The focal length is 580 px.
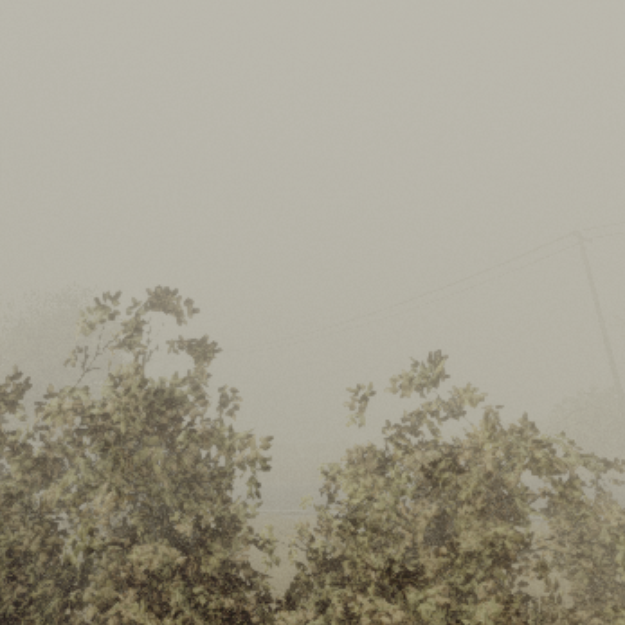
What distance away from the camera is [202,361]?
897 cm

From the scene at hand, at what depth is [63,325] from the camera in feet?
97.6

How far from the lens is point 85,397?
736 cm

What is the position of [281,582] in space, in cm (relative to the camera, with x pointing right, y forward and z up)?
(-112, 1791, -848)

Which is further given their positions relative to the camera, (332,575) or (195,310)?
(195,310)

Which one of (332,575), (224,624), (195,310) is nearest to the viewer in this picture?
(224,624)

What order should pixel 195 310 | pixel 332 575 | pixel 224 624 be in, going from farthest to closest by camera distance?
pixel 195 310 → pixel 332 575 → pixel 224 624

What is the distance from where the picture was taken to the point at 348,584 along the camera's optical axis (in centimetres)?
705

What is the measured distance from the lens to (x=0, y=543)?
689cm

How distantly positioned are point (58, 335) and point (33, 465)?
78.8ft

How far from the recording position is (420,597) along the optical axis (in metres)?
6.15

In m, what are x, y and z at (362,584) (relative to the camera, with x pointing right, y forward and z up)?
(0.58, 7.85, -3.66)

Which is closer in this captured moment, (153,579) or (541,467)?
(153,579)

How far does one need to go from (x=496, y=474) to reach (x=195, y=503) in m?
4.57

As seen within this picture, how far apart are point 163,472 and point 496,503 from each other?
4.58 metres

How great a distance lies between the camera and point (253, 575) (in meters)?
8.17

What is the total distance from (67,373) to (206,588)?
2611 centimetres

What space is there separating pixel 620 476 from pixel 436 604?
2471 centimetres

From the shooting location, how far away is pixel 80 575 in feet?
28.0

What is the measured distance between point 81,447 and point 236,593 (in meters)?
3.00
